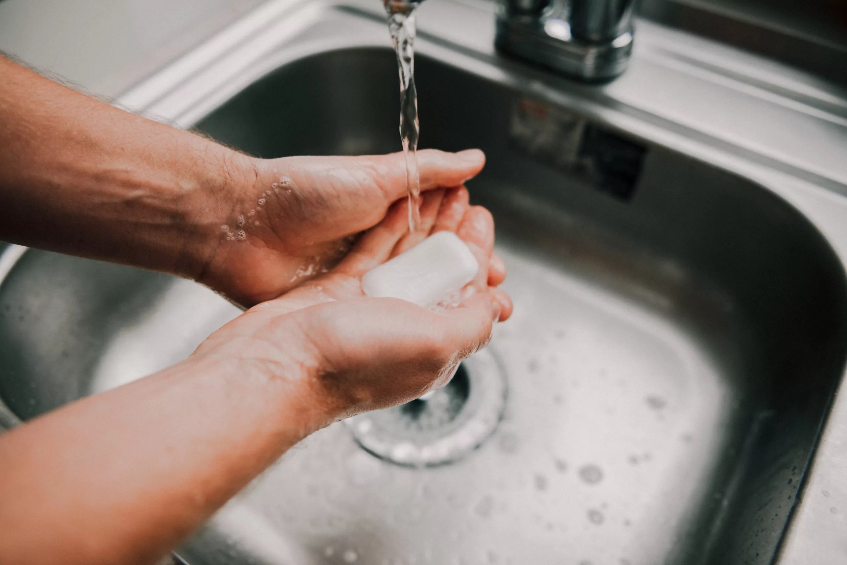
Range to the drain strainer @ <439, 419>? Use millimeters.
503 millimetres
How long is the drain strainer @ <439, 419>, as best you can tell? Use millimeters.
105 millimetres
